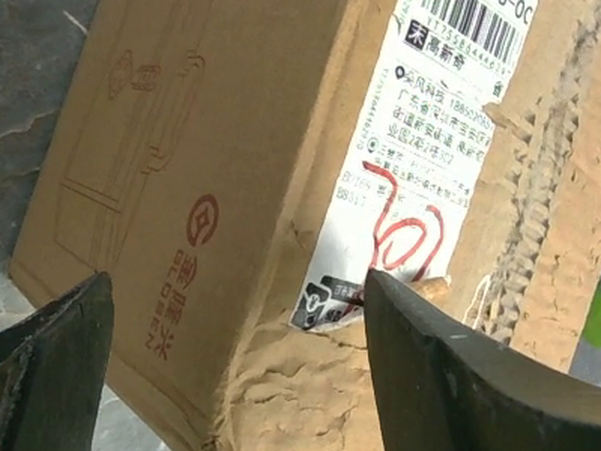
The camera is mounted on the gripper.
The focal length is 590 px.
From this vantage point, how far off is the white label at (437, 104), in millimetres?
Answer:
168
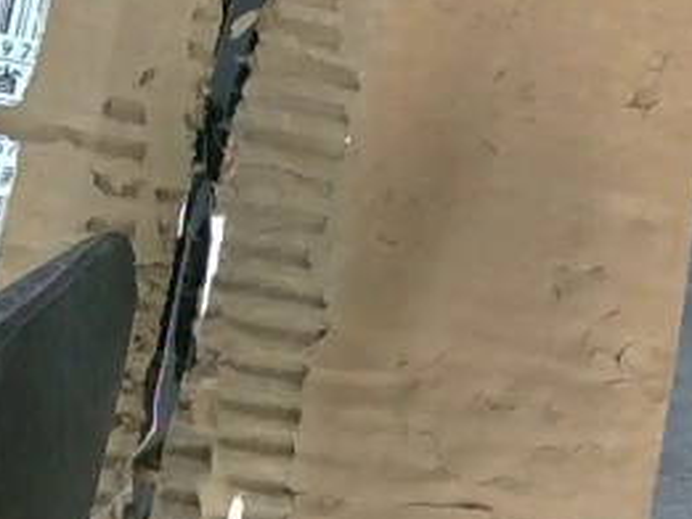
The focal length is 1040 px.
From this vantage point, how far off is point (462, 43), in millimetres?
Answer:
185
